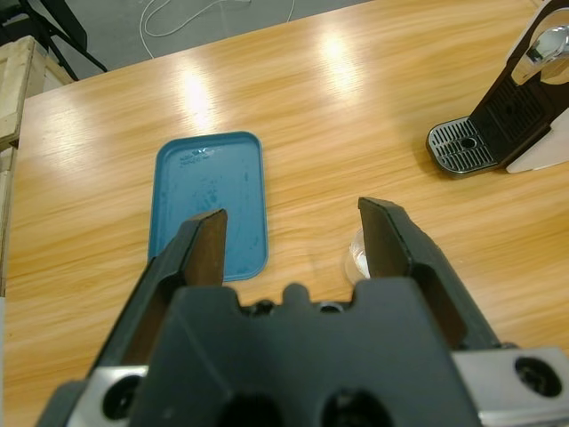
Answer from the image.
Q1. Depth to point (x=393, y=100), please.
A1. 43.0 cm

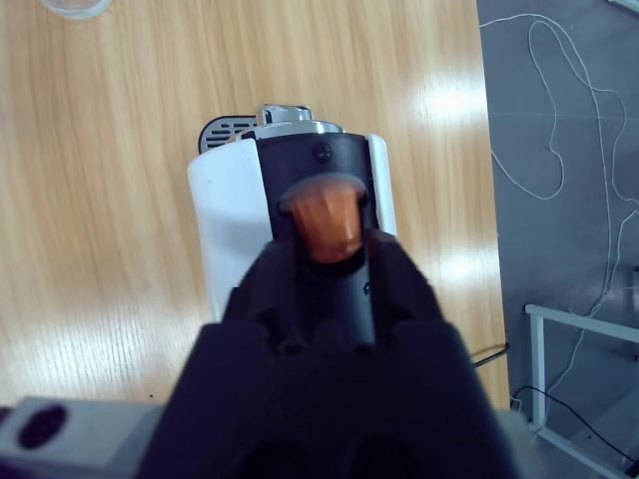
Q2. Depth to point (x=544, y=154), please.
A2. 159.9 cm

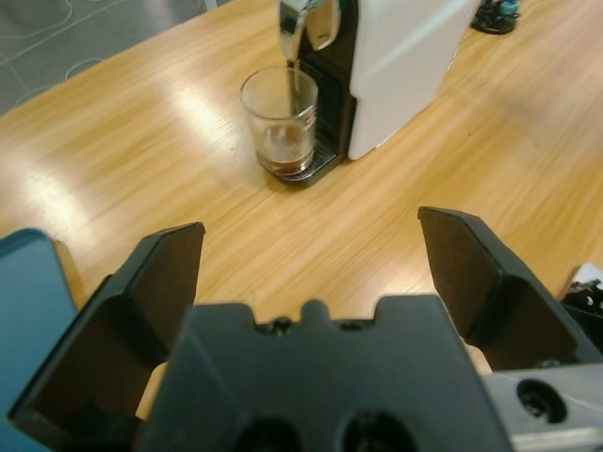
Q3. Depth to point (x=197, y=14), please.
A3. 178.2 cm

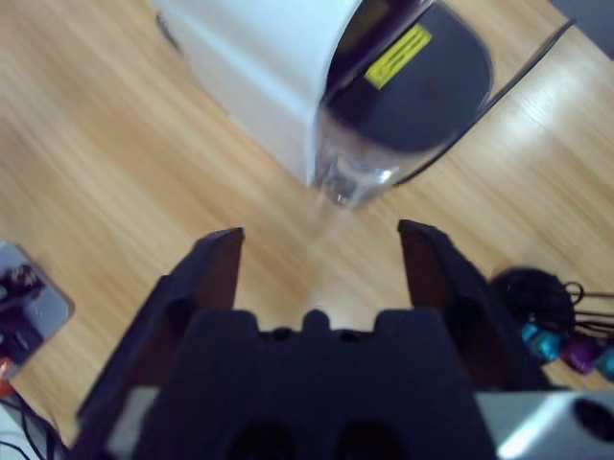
Q4. Depth to point (x=158, y=66), please.
A4. 33.4 cm

